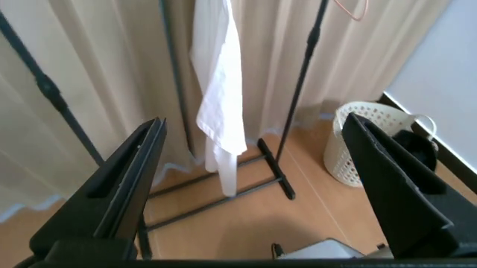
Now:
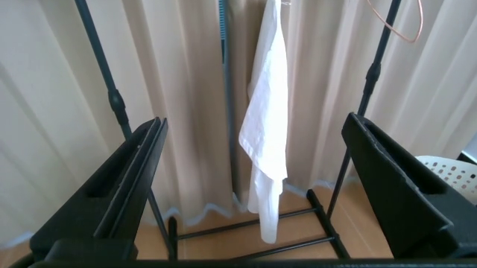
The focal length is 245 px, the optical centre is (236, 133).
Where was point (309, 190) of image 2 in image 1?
[260, 140]
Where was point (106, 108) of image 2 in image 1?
[34, 86]
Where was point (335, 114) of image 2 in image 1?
[280, 68]
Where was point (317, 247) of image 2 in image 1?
[268, 188]
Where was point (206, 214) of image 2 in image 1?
[165, 173]
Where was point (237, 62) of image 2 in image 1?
[179, 27]
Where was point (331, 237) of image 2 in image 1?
[279, 178]
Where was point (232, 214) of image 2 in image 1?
[190, 168]
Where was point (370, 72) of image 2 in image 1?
[310, 37]
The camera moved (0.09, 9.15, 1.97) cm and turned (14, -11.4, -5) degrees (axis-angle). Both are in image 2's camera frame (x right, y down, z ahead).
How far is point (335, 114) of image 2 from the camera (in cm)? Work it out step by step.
Same point in image 1: (280, 68)
Lens distortion: small
Without the rotation = (280, 68) rotated by (-14, 11.4, 5) degrees = (334, 134)
Parallax in y = 134 − 114 = 20 px
Pixels from centre = 134 − 133 = 1 px
Depth = (focal length × move down − pixels from centre × move ahead) / parallax = (245 × 9.15 − 1 × 1.97) / 20 = (2241.75 − 1.97) / 20 = 2239.78 / 20 = 112.0 cm
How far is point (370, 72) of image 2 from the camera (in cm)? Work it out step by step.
Same point in image 1: (310, 37)
Lens distortion: small
Without the rotation = (310, 37) rotated by (-14, 11.4, 5) degrees = (367, 105)
Parallax in y = 105 − 72 = 33 px
Pixels from centre = 105 − 133 = -28 px
Depth = (focal length × move down − pixels from centre × move ahead) / parallax = (245 × 9.15 − (-28) × 1.97) / 33 = (2241.75 − (-55.16)) / 33 = 2296.91 / 33 = 69.6 cm
